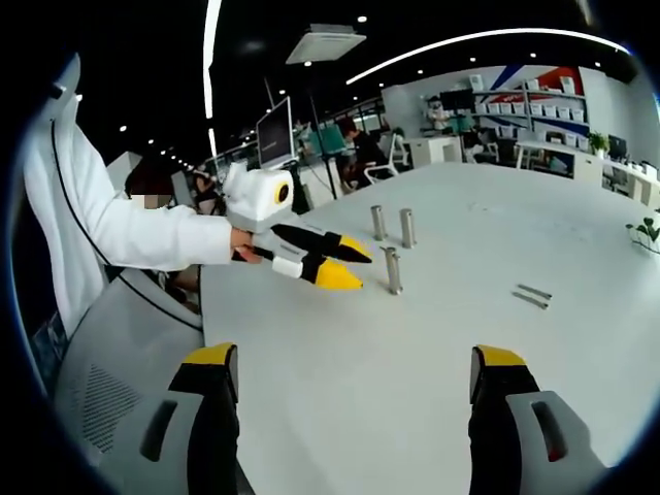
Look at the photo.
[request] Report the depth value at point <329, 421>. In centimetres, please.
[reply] 14.6 cm.
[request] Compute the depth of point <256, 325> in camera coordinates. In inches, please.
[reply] 11.0 in.
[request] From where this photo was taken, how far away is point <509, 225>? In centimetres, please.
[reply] 33.9 cm.
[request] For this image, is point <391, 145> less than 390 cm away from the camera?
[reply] Yes.
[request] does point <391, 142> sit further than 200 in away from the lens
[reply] No.
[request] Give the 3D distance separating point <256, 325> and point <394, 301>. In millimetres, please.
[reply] 193 mm.
